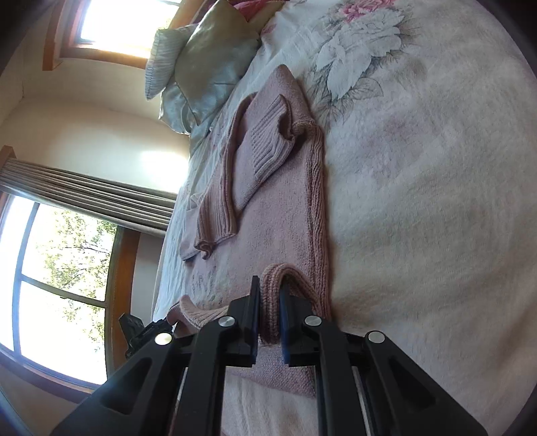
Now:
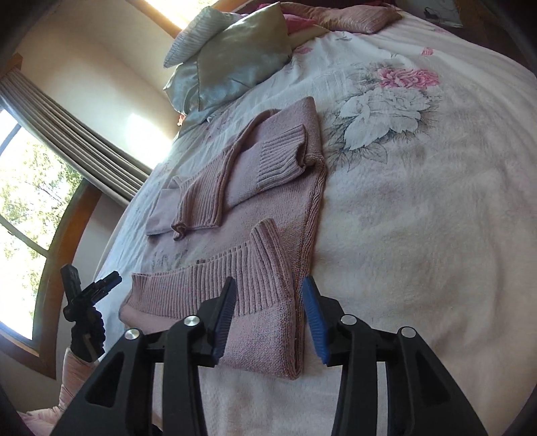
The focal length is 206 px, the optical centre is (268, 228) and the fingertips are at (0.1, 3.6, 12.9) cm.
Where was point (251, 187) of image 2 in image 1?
[251, 182]
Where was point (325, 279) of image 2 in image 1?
[348, 269]
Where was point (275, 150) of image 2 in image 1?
[262, 133]
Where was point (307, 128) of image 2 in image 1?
[287, 96]
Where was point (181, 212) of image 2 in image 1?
[198, 230]
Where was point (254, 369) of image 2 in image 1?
[286, 390]
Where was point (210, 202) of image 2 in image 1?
[221, 210]
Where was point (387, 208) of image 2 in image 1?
[403, 149]
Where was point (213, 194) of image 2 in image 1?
[221, 202]
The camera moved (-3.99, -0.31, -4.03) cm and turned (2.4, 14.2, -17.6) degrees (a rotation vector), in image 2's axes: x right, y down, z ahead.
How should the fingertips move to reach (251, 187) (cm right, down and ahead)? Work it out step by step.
Match in image 1: (251, 182)
Lens distortion: small
Without the rotation = (251, 182) rotated by (-2.4, -14.2, 17.6) degrees = (213, 178)
Disparity in x = 213 - 251 = -38 px
Pixels from centre = 213 - 268 = -55 px
Depth = (focal length * move right - pixels from centre * move ahead) / disparity = (206 * (-3.99) - (-55) * (-4.03)) / (-38) = (-821.94 - 221.65) / (-38) = -1043.59 / (-38) = 27.5 cm
Right of the camera = (x - centre x) * depth / focal length = (251 - 268) * 27.5 / 206 = -2.3 cm
Down from the camera = (y - centre y) * depth / focal length = (187 - 228) * 27.5 / 206 = -5.5 cm
Offset = (right, down, depth) - fingertips = (-2.3, -5.5, 27.5) - (0.1, 3.6, 12.9) = (-2.4, -9.1, 14.6) cm
Between the fingers? no
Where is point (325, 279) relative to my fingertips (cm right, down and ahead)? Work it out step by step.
Match in image 1: (348, 269)
Lens distortion: small
Without the rotation = (348, 269) rotated by (-2.4, -14.2, 17.6) degrees = (278, 289)
Disparity in x = 278 - 325 = -47 px
Pixels from centre = 278 - 268 = 10 px
Depth = (focal length * move right - pixels from centre * move ahead) / disparity = (206 * (-3.99) - 10 * (-4.03)) / (-47) = (-821.94 - (-40.3)) / (-47) = -781.64 / (-47) = 16.6 cm
Right of the camera ~ 4.8 cm
Down from the camera ~ 4.3 cm
Offset = (right, down, depth) - fingertips = (4.8, 4.3, 16.6) - (0.1, 3.6, 12.9) = (4.7, 0.7, 3.7) cm
Between the fingers? no
